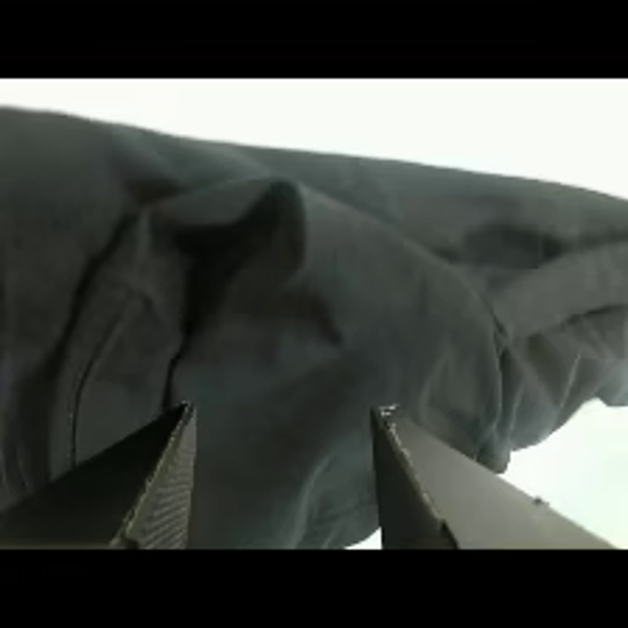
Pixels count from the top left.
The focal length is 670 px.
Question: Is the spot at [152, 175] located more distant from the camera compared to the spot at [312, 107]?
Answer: No.

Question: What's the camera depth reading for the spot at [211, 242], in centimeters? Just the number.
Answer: 24

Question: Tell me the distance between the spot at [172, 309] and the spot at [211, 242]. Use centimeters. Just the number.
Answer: 3

